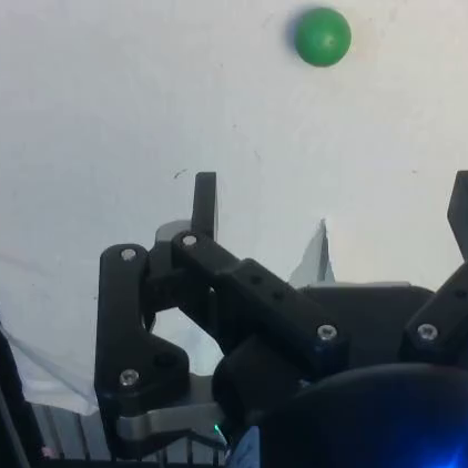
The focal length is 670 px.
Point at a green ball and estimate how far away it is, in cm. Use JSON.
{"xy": [322, 39], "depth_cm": 50.9}
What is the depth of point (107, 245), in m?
0.727
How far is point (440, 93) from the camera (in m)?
0.581
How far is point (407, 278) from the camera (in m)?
0.744
